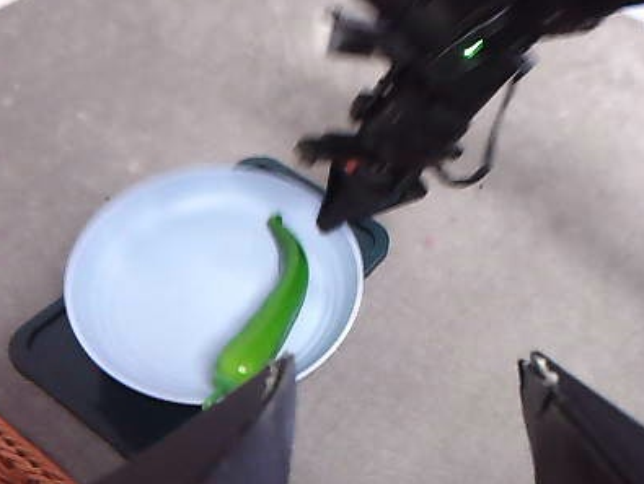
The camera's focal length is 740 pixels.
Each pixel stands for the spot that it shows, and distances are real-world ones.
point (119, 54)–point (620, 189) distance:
521 millimetres
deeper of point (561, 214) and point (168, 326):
point (561, 214)
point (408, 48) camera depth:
441 millimetres
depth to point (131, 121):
725 millimetres
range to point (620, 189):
685 millimetres
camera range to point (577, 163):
707 millimetres
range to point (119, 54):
787 millimetres
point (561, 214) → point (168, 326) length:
358 millimetres
